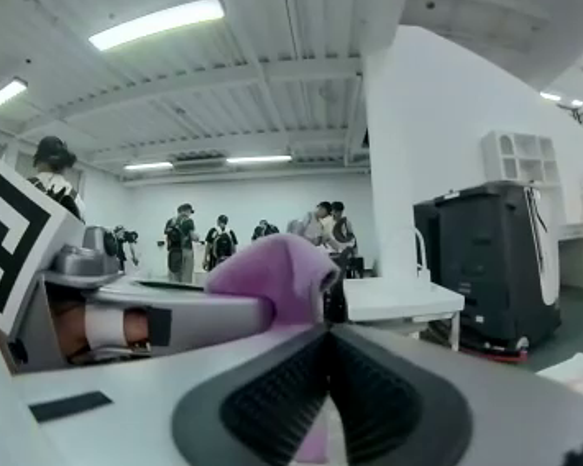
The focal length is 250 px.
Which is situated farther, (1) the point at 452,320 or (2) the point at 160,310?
(1) the point at 452,320

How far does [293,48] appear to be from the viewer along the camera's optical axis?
1989mm

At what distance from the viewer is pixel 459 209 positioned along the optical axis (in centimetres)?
130.3

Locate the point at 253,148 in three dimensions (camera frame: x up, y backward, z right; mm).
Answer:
(1406, -4024, -663)

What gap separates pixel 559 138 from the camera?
196.0 cm

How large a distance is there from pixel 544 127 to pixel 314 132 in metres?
3.43

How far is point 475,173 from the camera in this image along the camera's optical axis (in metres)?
2.17

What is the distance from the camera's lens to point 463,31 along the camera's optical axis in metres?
3.99

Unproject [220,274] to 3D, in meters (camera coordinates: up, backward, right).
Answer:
(-0.029, -0.169, -0.048)

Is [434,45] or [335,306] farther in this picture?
[434,45]

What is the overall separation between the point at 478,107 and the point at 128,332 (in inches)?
136.13

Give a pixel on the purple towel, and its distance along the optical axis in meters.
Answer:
(283, 271), 0.164 meters

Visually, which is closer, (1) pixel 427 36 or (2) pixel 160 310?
(2) pixel 160 310

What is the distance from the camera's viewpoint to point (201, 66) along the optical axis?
2258mm

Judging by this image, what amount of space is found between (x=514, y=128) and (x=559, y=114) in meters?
1.09

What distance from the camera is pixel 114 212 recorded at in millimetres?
4645

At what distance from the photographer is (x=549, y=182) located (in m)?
1.85

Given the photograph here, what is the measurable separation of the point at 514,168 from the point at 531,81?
17.929 feet
